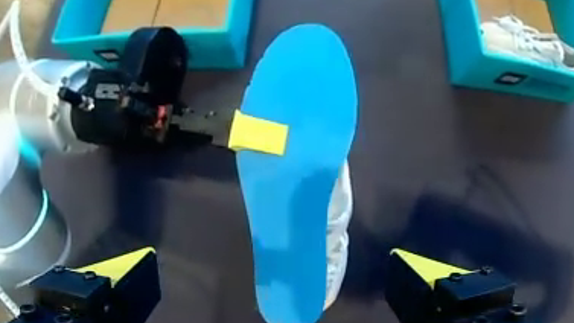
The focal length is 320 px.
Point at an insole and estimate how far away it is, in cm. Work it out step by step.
Position in the image: (302, 87)
Edge pixels: (238, 166), (334, 183)
Span in pixels = √((334 - 238)² + (183 - 166)²) = 97 px
Real span ≈ 7.1 cm
Depth = focal length · real span / span in pixels = 320 · 7.1 / 97 = 23.4 cm
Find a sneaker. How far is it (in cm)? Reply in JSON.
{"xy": [512, 37], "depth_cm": 48.3}
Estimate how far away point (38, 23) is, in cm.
169.9
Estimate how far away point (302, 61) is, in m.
0.247
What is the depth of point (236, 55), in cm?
54.4
